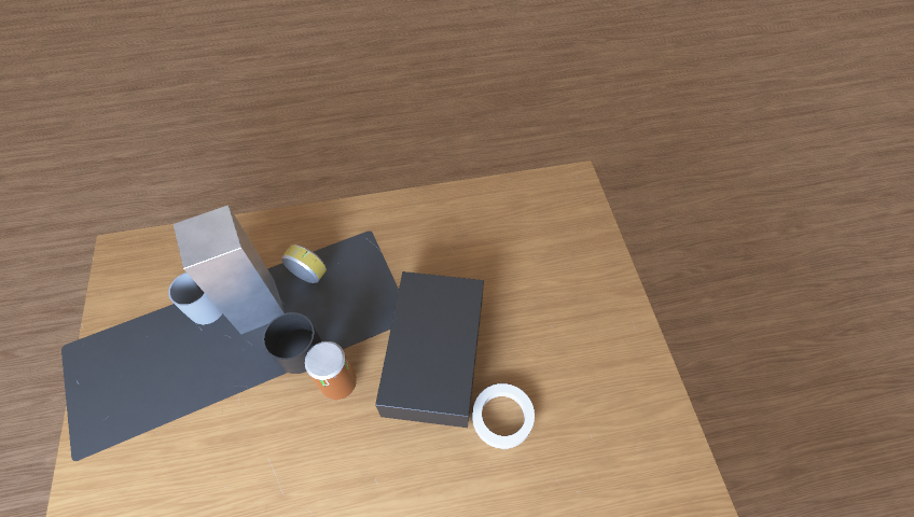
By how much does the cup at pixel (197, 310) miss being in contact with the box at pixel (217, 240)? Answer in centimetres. 1
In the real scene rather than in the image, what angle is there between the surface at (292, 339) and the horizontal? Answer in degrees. 0
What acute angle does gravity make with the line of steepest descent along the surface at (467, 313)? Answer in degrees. 90
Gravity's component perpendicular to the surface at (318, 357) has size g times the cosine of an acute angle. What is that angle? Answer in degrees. 0
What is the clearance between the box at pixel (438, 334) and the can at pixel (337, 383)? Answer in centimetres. 6
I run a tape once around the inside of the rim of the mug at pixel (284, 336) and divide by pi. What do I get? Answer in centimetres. 8
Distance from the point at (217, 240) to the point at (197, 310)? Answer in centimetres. 22
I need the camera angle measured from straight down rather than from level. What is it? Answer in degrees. 31
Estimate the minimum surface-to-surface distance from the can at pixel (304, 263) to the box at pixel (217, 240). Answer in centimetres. 3
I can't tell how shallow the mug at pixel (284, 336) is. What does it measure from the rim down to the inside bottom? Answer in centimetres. 7
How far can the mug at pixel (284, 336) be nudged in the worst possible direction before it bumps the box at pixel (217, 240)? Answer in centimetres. 3
